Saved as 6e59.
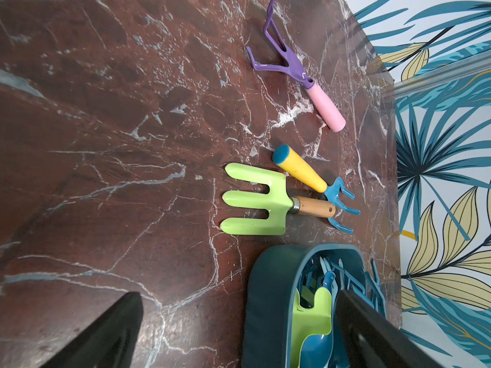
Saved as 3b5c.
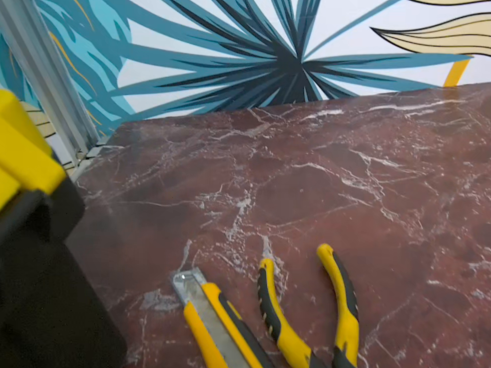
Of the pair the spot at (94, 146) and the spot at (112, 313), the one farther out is the spot at (94, 146).
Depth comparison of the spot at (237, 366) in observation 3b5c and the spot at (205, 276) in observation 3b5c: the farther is the spot at (205, 276) in observation 3b5c.
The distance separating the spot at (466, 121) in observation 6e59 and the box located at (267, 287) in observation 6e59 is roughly 76.8 cm.
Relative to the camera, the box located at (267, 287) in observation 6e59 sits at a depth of 18.8 cm.
